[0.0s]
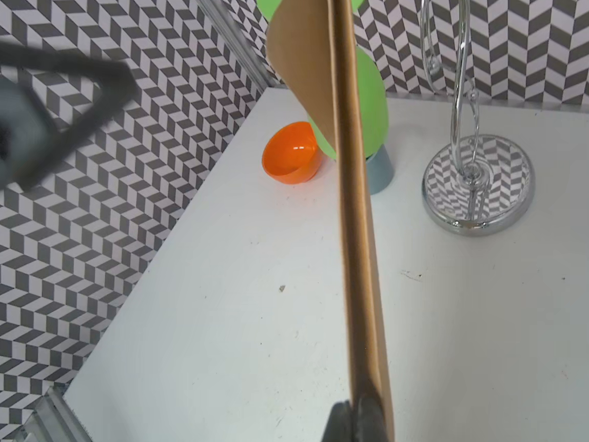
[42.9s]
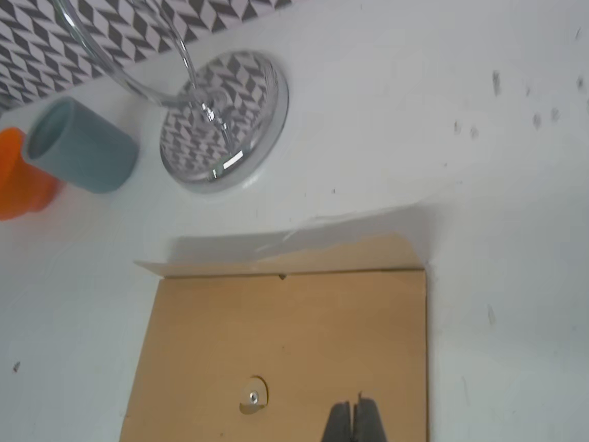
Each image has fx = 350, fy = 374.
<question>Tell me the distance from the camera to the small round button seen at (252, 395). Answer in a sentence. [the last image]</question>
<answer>The z-distance from the camera to the small round button seen at (252, 395) is 0.242 m.</answer>
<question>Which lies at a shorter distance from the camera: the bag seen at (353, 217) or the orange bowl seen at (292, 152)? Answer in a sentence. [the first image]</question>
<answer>In the comparison between the bag seen at (353, 217) and the orange bowl seen at (292, 152), the closer to the camera is the bag.</answer>
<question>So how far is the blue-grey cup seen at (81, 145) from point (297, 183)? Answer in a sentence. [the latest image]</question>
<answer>Point (297, 183) lies at a distance from the blue-grey cup seen at (81, 145) of about 0.237 m.</answer>
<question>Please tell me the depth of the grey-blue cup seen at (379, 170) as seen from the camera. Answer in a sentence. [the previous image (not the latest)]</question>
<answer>From where the picture was taken, the grey-blue cup seen at (379, 170) is about 0.496 m away.</answer>
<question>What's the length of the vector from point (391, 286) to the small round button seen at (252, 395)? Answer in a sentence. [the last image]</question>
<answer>The distance of point (391, 286) from the small round button seen at (252, 395) is about 0.119 m.</answer>
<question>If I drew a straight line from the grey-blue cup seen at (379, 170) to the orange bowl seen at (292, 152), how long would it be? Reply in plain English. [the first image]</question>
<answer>Straight-line distance, the grey-blue cup seen at (379, 170) to the orange bowl seen at (292, 152): 0.192 m.</answer>
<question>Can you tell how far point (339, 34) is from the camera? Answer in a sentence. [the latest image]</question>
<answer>Point (339, 34) has a depth from the camera of 0.336 m.</answer>
